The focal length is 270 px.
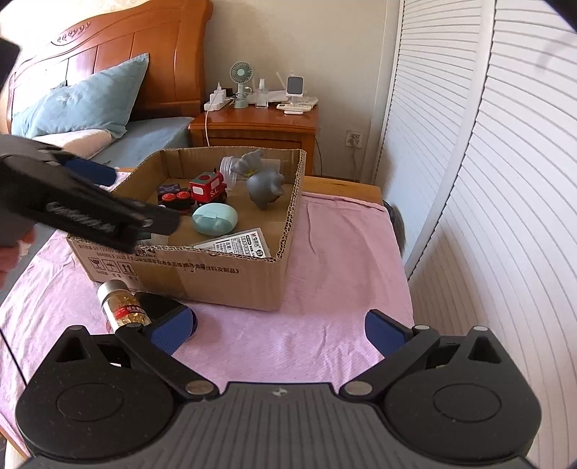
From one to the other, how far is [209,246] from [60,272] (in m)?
0.242

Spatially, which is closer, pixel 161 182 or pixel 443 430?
pixel 443 430

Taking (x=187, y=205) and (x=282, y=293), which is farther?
(x=187, y=205)

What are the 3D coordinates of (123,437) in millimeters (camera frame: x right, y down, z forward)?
(-30, 37, 35)

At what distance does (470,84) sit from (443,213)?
0.947 feet

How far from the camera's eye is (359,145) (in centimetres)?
124.4

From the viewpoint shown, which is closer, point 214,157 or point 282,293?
point 282,293

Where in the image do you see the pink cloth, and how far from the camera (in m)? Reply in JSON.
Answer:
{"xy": [325, 289], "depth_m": 0.289}

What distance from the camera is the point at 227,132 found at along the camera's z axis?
0.886m

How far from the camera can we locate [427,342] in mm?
74

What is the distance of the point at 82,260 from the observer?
251mm

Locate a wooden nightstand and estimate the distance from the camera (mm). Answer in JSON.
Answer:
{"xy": [252, 126], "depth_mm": 861}

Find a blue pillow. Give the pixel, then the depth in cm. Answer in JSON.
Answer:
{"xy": [83, 101], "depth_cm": 76.8}

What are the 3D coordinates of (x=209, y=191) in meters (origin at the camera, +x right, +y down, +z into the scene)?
(-0.093, -0.074, 0.340)

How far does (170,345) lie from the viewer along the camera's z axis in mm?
102

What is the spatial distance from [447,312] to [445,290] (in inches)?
1.88

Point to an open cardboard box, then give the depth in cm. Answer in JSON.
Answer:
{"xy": [231, 278], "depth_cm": 23.1}

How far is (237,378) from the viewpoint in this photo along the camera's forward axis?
0.215m

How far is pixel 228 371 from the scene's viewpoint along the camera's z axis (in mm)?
220

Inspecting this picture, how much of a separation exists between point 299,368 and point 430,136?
0.723 meters

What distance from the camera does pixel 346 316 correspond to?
263 millimetres
